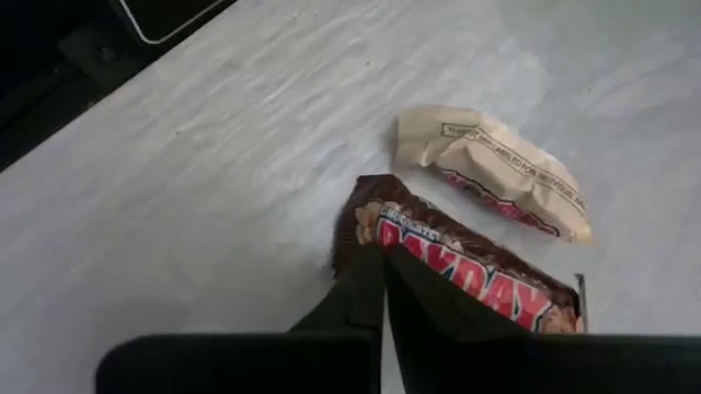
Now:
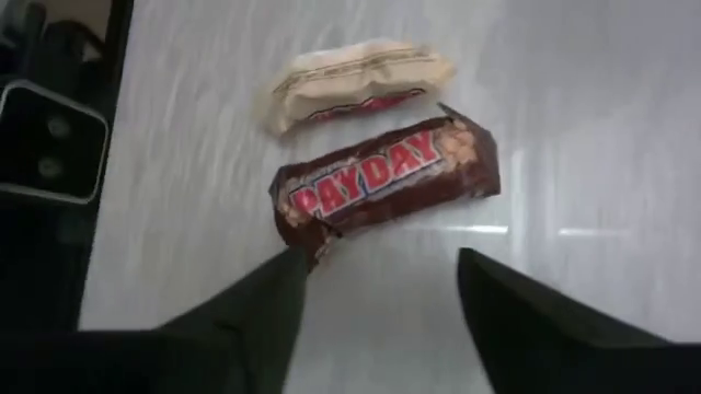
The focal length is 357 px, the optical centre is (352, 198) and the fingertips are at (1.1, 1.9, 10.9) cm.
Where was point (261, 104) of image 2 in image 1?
[417, 120]
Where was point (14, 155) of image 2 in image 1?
out of view
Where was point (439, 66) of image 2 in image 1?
[582, 224]
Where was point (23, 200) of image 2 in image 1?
out of view
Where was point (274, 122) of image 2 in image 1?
[412, 147]
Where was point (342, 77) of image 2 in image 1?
[508, 165]
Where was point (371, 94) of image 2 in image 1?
[515, 199]
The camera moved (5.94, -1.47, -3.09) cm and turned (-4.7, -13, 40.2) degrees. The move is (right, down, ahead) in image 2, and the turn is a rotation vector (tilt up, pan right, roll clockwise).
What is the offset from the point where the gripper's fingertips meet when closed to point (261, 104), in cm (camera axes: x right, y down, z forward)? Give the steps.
Same point in image 1: (417, 120)
Lens distortion: small
Corrected for the turn = (417, 120) rotated by (4.7, 13, -40.2) degrees = (418, 32)
Shift in x = 418 - 261 = 157 px
Pixels from centre = 418 - 352 = 66 px
Depth = (focal length * move right - pixels from centre * move ahead) / shift = (357 * 5.94 - 66 * (-3.09)) / 157 = (2120.58 - (-203.94)) / 157 = 2324.52 / 157 = 14.8 cm
Right of the camera = (x - centre x) * depth / focal length = (261 - 352) * 14.8 / 357 = -3.8 cm
Down from the camera = (y - centre y) * depth / focal length = (104 - 198) * 14.8 / 357 = -3.9 cm
Offset = (right, down, depth) - fingertips = (-3.8, -3.9, 14.8) - (1.1, 1.9, 10.9) = (-4.9, -5.8, 3.9) cm
Would closing now pinch that exact spot? no
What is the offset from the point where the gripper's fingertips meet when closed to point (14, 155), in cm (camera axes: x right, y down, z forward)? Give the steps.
Same point in image 1: out of view, so can't triangulate
Depth by eye ≈ 13.5 cm
Right of the camera = (x - centre x) * depth / focal length = (14 - 352) * 13.5 / 357 = -12.8 cm
Down from the camera = (y - centre y) * depth / focal length = (155 - 198) * 13.5 / 357 = -1.6 cm
Offset = (right, down, depth) - fingertips = (-12.8, -1.6, 13.5) - (1.1, 1.9, 10.9) = (-13.9, -3.5, 2.6) cm
Would closing now pinch that exact spot? no
